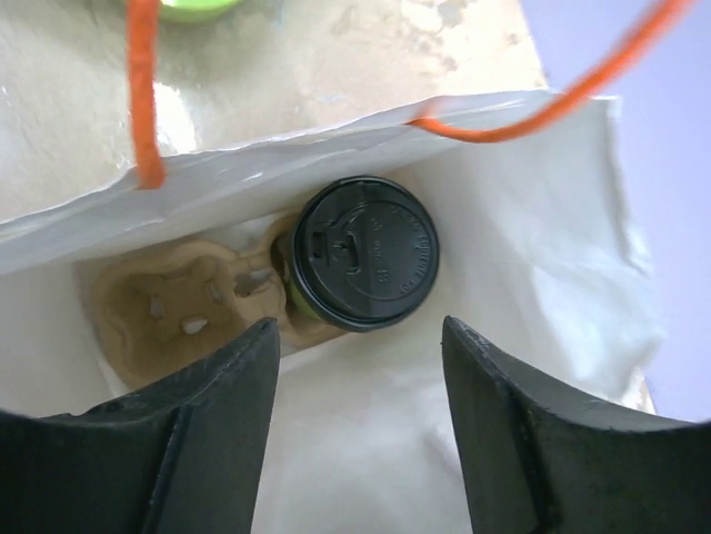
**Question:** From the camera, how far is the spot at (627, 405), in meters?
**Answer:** Maybe 0.158 meters.

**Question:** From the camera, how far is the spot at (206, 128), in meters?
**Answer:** Maybe 0.344 meters.

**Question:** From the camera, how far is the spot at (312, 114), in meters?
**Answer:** Maybe 0.373 meters.

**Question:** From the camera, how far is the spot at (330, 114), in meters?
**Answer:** Maybe 0.378 meters.

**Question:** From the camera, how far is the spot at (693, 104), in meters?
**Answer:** Maybe 0.350 meters.

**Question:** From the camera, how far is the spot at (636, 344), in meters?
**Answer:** Maybe 0.157 meters.

